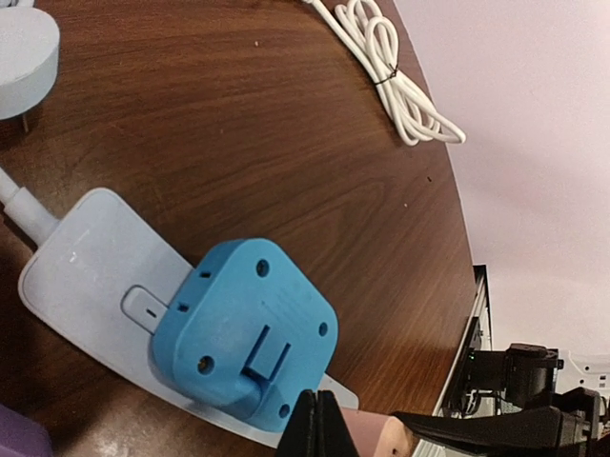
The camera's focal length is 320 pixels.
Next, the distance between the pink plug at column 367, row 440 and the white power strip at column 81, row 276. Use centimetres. I get 11.5 cm.
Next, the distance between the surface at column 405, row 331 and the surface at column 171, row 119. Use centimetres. I get 25.8 cm.
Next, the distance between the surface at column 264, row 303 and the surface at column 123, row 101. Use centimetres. I get 10.2 cm.
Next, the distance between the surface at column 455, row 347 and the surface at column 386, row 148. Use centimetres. I get 30.1 cm.
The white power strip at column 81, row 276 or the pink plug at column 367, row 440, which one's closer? Closer: the white power strip
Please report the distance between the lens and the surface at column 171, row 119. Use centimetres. Approximately 12.8 cm.
